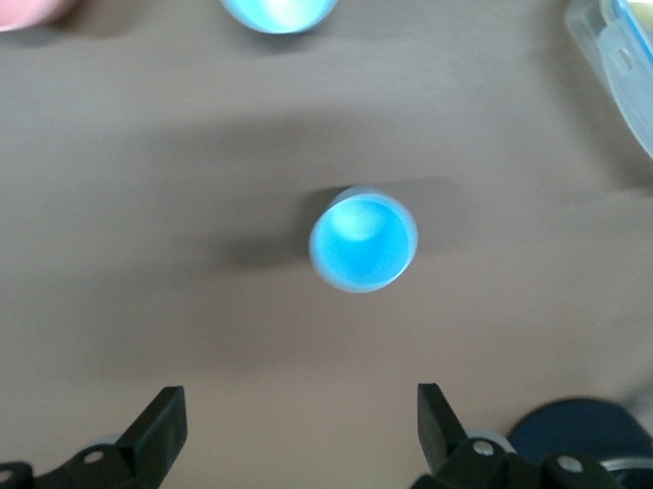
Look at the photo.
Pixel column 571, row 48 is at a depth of 322 mm.
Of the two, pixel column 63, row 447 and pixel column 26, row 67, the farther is pixel column 63, row 447.
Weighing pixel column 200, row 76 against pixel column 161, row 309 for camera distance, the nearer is pixel column 200, row 76.
